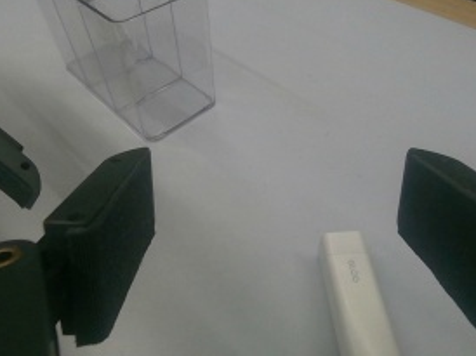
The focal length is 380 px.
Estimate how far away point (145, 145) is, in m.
0.249
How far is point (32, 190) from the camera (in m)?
0.141
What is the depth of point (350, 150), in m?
0.241
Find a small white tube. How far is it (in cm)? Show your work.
Position in the image: (362, 329)
Edge pixels: (331, 303), (378, 289)
Size in pixels = √((378 − 331)² + (303 − 289)²) = 49 px
Actual size ≈ 2.0 cm
Distance = focal length × actual size ÷ size in pixels = 380 × 2.0 ÷ 49 = 15.5 cm
